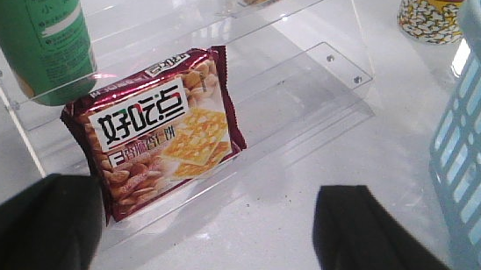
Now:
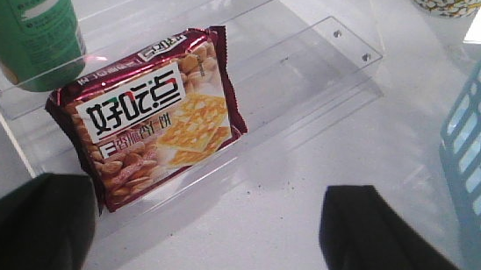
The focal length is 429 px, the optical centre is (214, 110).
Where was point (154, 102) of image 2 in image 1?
[160, 114]
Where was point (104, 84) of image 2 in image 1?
[114, 96]
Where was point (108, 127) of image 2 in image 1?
[117, 137]
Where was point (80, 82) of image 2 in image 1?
[92, 95]
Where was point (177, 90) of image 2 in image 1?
[181, 104]
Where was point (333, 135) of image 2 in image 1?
[328, 151]
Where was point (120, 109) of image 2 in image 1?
[129, 120]
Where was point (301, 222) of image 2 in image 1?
[298, 232]
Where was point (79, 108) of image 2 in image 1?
[91, 118]
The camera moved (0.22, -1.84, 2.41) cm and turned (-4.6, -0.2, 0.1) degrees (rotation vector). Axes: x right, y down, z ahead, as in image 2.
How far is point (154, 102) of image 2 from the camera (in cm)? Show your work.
Match in image 1: (160, 114)
Lens distortion: small
With the camera's turn undone = (160, 114) rotated by (4.6, 0.2, -0.1) degrees = (161, 80)
Parallax in y = 80 - 102 = -22 px
Pixels from centre = 80 - 110 = -30 px
Depth = (focal length × move down - pixels from centre × move ahead) / parallax = (429 × (-1.84) - (-30) × 2.41) / (-22) = (-789.36 - (-72.3)) / (-22) = -717.06 / (-22) = 32.6 cm
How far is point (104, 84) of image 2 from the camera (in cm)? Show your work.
Match in image 1: (114, 96)
Lens distortion: small
With the camera's turn undone = (114, 96) rotated by (4.6, 0.2, -0.1) degrees = (115, 62)
Parallax in y = 62 - 84 = -22 px
Pixels from centre = 62 - 110 = -48 px
Depth = (focal length × move down - pixels from centre × move ahead) / parallax = (429 × (-1.84) - (-48) × 2.41) / (-22) = (-789.36 - (-115.68)) / (-22) = -673.68 / (-22) = 30.6 cm
